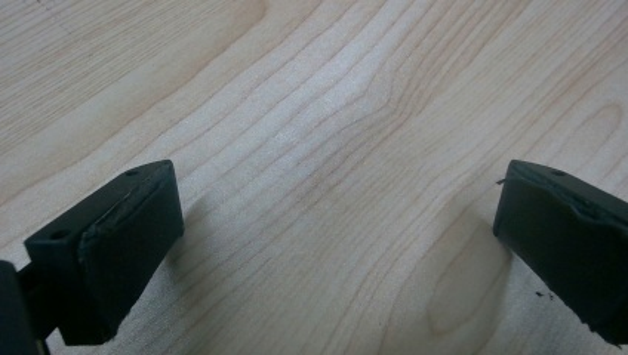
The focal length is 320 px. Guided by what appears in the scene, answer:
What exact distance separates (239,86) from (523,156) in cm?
10.7

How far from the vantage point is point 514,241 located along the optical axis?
83mm

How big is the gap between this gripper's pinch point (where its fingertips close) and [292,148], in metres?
0.021

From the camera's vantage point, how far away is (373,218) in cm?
10.5

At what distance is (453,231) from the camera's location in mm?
105

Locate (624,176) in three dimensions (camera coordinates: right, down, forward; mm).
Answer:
(108, 0, 111)

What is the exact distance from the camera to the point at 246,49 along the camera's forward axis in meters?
0.127

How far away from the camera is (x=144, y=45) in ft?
0.418

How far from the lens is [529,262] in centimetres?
7.9

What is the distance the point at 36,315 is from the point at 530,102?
6.09 inches

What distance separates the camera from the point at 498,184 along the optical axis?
109 millimetres

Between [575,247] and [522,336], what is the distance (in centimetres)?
4.4

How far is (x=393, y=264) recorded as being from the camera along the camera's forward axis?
0.331ft

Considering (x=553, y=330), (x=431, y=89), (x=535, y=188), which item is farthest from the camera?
(x=431, y=89)

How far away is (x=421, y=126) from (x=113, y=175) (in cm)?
11.0

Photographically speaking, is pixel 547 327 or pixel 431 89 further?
pixel 431 89

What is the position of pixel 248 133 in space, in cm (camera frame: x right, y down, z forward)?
(-2.4, -1.6, 11.5)

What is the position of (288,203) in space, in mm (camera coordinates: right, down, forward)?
(-9, 8, 107)

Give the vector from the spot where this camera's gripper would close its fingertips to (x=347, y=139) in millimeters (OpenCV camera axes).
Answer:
(2, -15, 3)

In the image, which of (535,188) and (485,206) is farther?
(485,206)

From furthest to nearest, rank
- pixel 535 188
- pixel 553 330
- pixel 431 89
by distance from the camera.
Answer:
pixel 431 89, pixel 553 330, pixel 535 188

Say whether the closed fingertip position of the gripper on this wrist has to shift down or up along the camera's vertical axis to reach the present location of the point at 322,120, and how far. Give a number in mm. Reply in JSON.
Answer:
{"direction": "up", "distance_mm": 23}

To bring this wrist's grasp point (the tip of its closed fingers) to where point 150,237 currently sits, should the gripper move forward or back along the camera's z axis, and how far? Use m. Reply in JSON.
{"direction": "back", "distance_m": 0.037}

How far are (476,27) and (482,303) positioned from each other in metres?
0.109

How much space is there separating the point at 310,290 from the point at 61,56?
13.0 cm

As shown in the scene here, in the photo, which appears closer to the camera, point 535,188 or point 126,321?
point 535,188

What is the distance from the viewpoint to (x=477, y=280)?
0.100 meters
